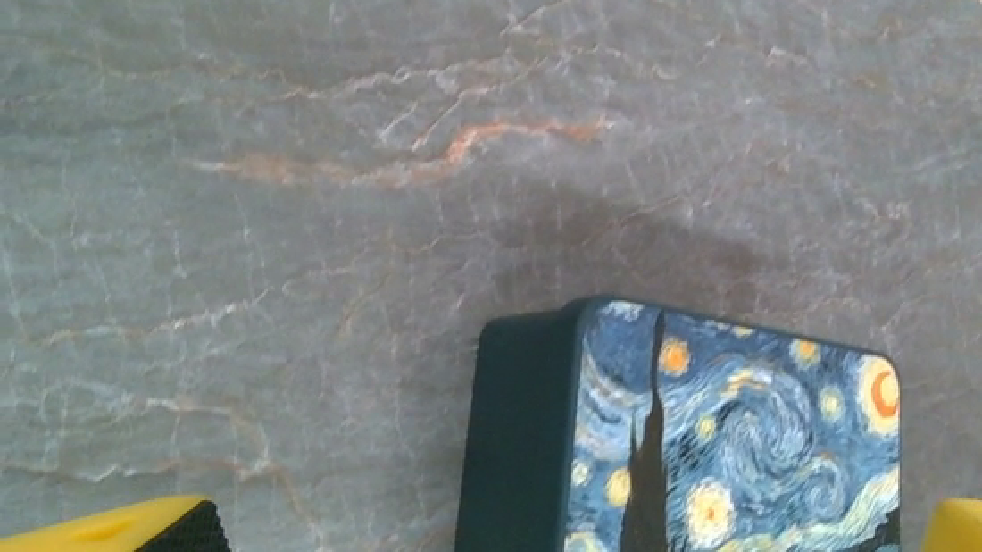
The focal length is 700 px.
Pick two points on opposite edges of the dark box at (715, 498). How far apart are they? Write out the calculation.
True size: about 18.3 cm
Edge pixels: (461, 498), (898, 498)
Apparent size = 898 - 461 = 437 px
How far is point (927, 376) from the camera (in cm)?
45.4
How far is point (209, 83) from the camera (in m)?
0.239
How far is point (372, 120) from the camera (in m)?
0.270
